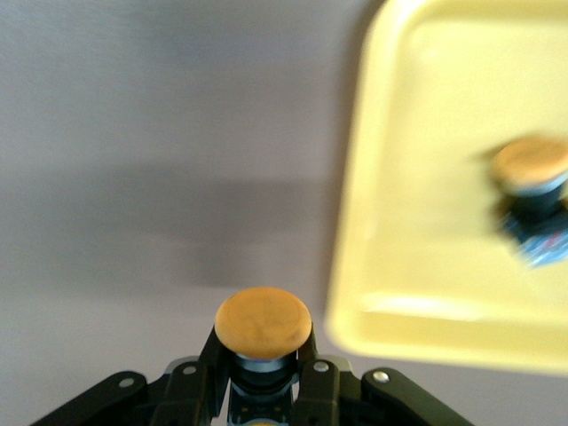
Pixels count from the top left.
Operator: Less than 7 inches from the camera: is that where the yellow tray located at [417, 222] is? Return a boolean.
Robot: False
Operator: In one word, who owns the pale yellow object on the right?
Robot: Unknown
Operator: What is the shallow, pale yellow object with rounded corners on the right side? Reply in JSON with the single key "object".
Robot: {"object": "tray"}
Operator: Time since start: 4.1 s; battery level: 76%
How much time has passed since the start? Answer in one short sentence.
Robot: 4.1 s have passed since the start.
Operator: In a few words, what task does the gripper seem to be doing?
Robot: Moving small capped containers
